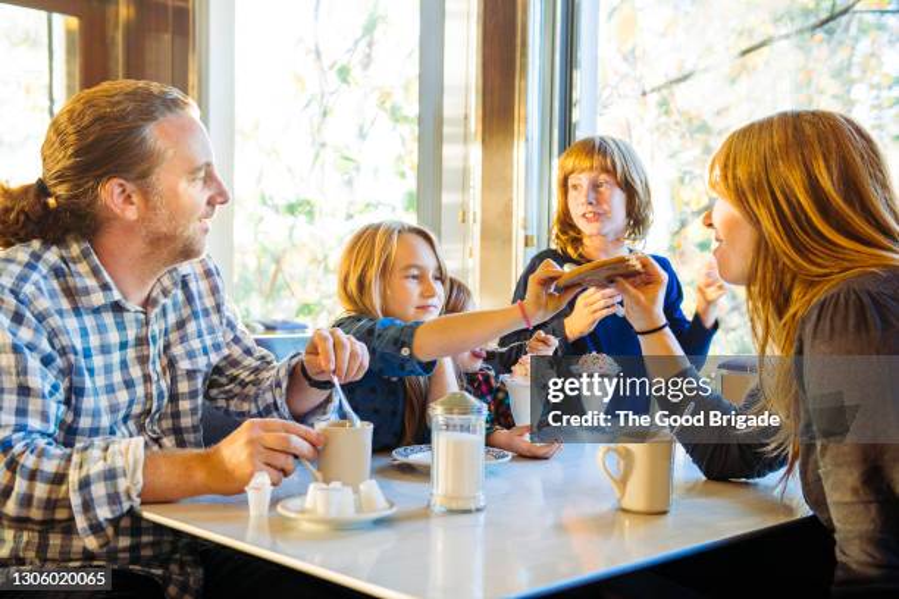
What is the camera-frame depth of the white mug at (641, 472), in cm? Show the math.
Edge pixels: (598, 463), (673, 463)
Real size parallel to the image plane ≈ 9.9 cm
Size in the image = 673 − 598 = 75 px
Focal length ≈ 1040 px
Distance from the camera = focal length × real size / size in the image = 1040 × 9.9 / 75 = 137.3 cm
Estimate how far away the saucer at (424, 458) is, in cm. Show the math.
Edge pixels: (390, 457), (513, 457)
Real size parallel to the image plane ≈ 19.6 cm
Size in the image = 513 − 390 = 123 px
Distance from the camera = focal length × real size / size in the image = 1040 × 19.6 / 123 = 165.7 cm
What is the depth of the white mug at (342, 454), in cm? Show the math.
Edge pixels: (345, 420), (345, 485)
Real size parallel to the image plane ≈ 9.0 cm
Size in the image = 485 − 420 = 65 px
Distance from the camera = focal length × real size / size in the image = 1040 × 9.0 / 65 = 144.0 cm
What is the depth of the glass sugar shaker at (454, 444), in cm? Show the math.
Edge pixels: (457, 391), (457, 512)
Real size parallel to the image plane ≈ 15.9 cm
Size in the image = 512 − 391 = 121 px
Distance from the camera = focal length × real size / size in the image = 1040 × 15.9 / 121 = 136.7 cm
